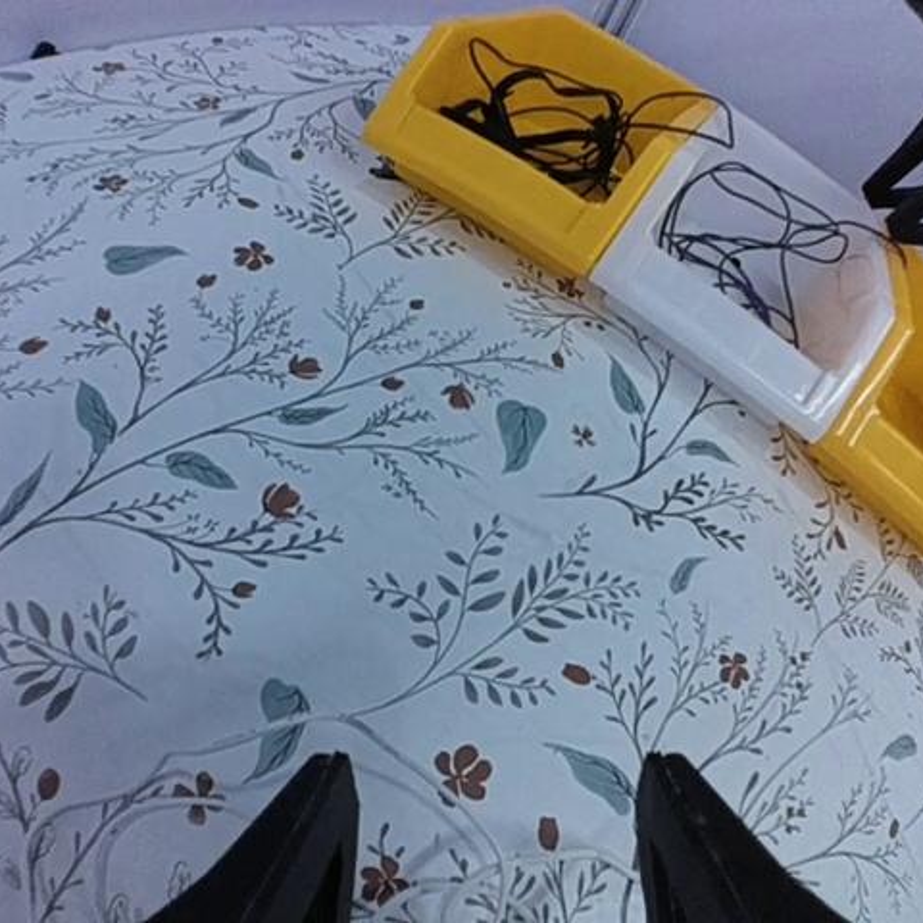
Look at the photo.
Is the fingertip distance to the white bin at [798, 385] shorter than 19in? Yes
The yellow bin at [560, 229] sits on which side of the fingers, left or right? Right
How far in front of the end effector tip, along its axis, is the yellow bin at [560, 229]? A rough figure will do. 8in
